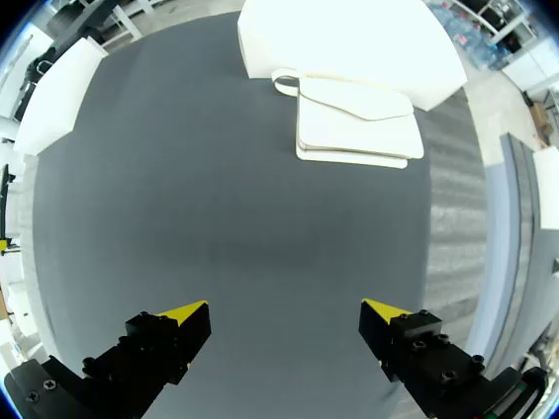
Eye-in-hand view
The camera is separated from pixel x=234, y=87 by 13.4 inches.
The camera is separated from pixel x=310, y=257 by 12.4 inches.
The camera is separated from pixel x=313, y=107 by 10.7 inches.
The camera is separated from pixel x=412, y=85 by 11.1 inches.
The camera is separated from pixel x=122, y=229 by 12.8 inches.
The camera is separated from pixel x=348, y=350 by 11.7 inches.
